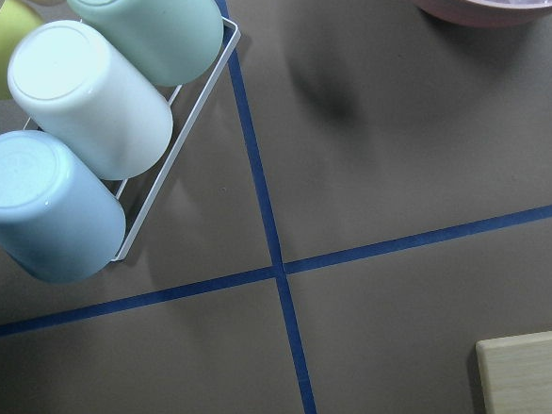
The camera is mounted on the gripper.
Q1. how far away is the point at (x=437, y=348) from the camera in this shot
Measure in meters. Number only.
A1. 0.350

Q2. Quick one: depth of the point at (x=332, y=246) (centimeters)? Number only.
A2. 36.3

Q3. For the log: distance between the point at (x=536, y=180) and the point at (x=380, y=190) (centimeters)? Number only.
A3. 12.5

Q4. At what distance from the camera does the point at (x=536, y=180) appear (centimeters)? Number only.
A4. 35.2

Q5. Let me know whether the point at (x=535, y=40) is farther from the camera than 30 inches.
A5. nope

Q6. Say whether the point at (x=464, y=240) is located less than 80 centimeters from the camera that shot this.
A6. yep

